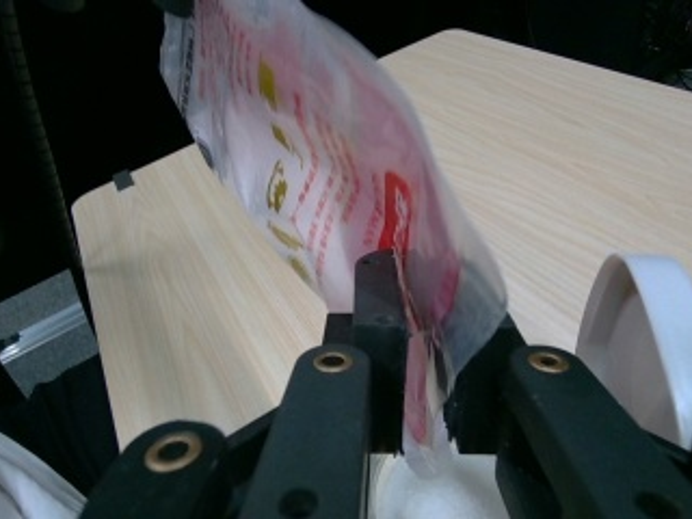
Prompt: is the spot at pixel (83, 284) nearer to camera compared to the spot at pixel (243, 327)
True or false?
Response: False.

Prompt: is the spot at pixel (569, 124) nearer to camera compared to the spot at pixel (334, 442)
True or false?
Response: False.

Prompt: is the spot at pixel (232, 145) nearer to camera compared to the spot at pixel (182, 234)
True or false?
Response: True.

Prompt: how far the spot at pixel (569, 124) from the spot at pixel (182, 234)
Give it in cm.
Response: 40.6

